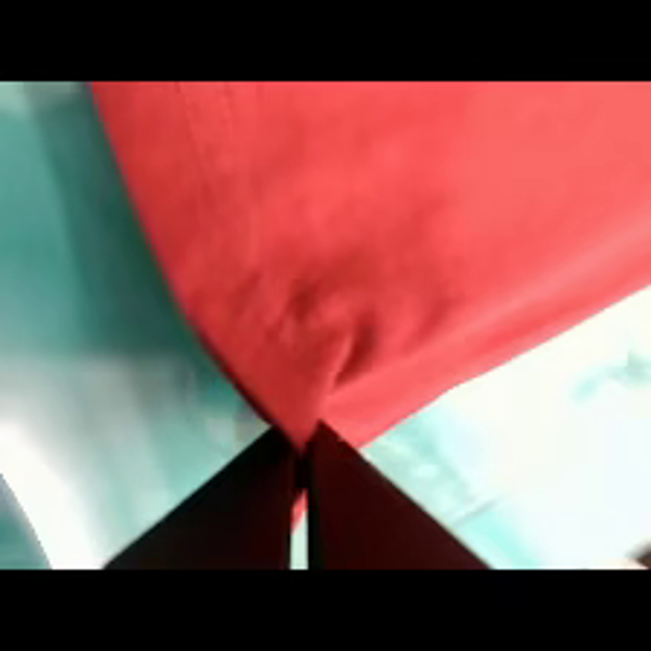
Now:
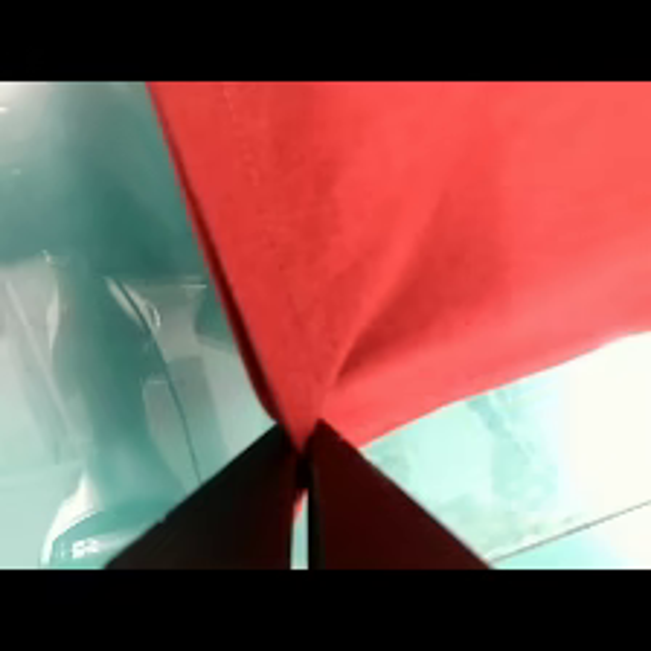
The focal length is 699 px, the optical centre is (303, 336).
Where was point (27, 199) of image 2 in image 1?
out of view
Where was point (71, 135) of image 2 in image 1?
out of view
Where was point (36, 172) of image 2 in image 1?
out of view
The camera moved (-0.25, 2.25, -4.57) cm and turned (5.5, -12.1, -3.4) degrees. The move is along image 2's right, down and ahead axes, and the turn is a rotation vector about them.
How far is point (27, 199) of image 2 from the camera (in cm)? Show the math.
In image 1: out of view, so can't triangulate
Depth ≈ 18.7 cm
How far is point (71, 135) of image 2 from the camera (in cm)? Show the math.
In image 1: out of view, so can't triangulate
Depth ≈ 18.1 cm
